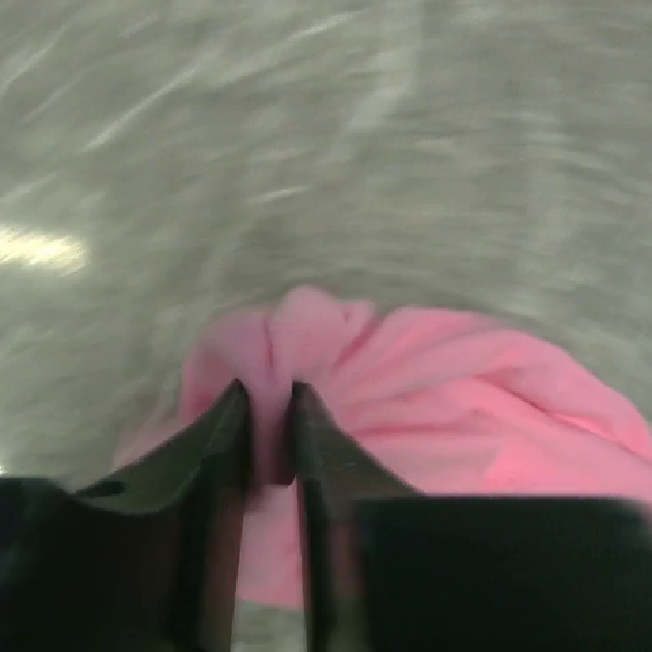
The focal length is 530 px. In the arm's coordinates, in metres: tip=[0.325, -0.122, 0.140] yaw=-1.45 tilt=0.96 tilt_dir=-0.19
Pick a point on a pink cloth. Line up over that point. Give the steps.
Pink cloth: pixel (469, 406)
Going straight down, the gripper lands at: (182, 367)
Offset right in the image ≈ 0.152 m
Offset up in the image ≈ -0.023 m
Image right, in the arm's axes = (cos(yaw), sin(yaw)) = (cos(-1.45), sin(-1.45)) = (0.121, -0.993)
Image up, in the arm's axes = (-sin(yaw), cos(yaw)) = (0.993, 0.121)
Move = offset right · image right + offset up · image up = 0.152 · (0.121, -0.993) + (-0.023) · (0.993, 0.121) = (-0.004, -0.154) m
Target = tip + move = (0.325, -0.122) + (-0.004, -0.154) = (0.321, -0.276) m
Length of the move = √((-0.004)² + (-0.154)²) = 0.154 m
Lined up to begin with (within 0.02 m)? 0.154 ≥ 0.02, so no
